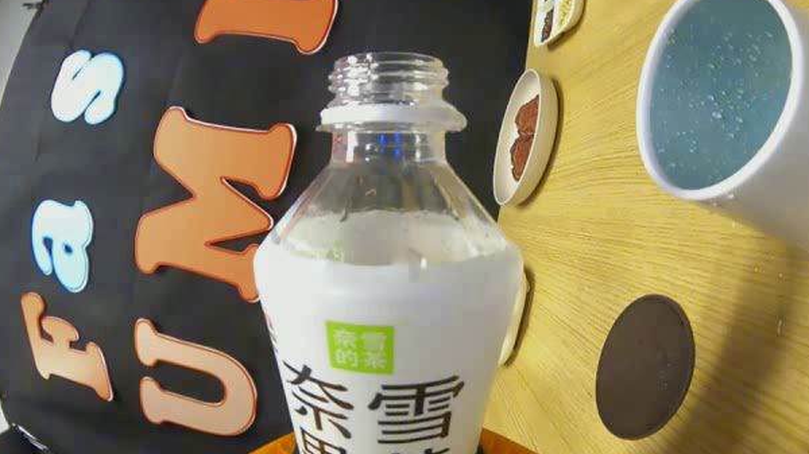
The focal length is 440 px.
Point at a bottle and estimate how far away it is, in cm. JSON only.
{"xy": [384, 257], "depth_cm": 7.9}
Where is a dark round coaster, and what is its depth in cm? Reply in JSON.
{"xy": [649, 345], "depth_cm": 20.9}
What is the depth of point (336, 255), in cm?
8.0
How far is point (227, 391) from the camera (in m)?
0.78
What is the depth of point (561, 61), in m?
0.49
